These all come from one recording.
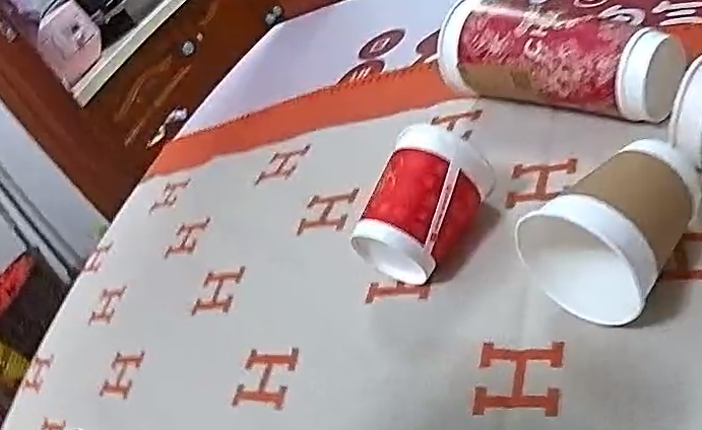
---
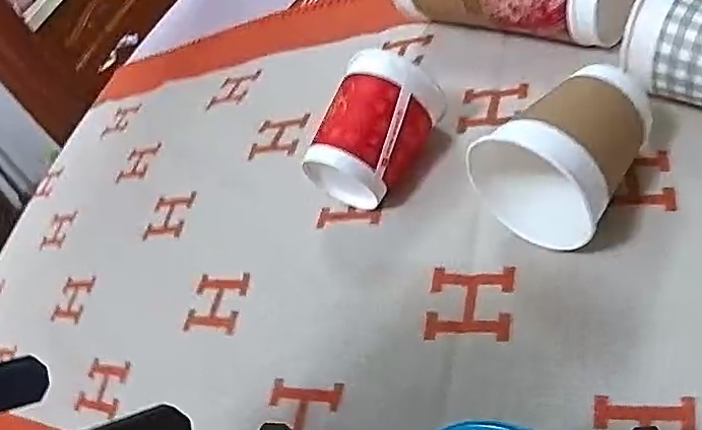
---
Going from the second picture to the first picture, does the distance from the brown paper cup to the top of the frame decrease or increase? increase
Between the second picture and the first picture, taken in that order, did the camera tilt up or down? up
